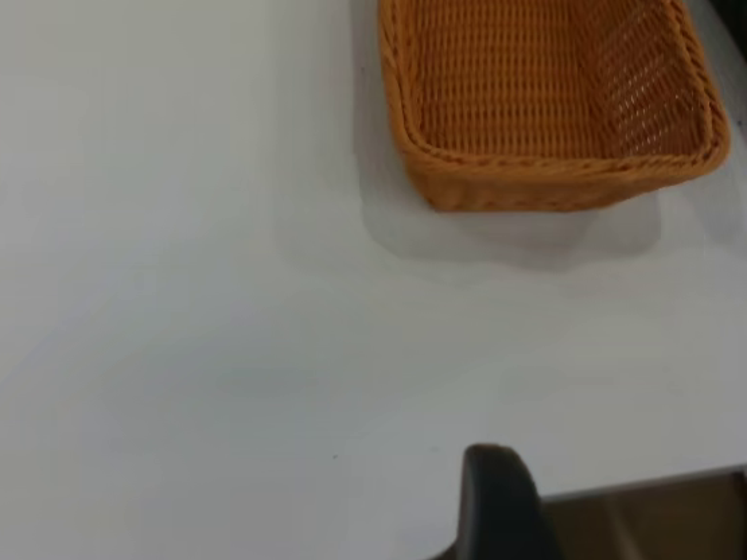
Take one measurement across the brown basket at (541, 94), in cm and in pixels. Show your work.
True span ≈ 19.5 cm
Opposite edges: (388, 96), (716, 96)
Apparent span = 716 - 388 = 328 px
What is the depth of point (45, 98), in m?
0.576
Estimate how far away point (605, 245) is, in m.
0.553
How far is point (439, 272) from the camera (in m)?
0.535
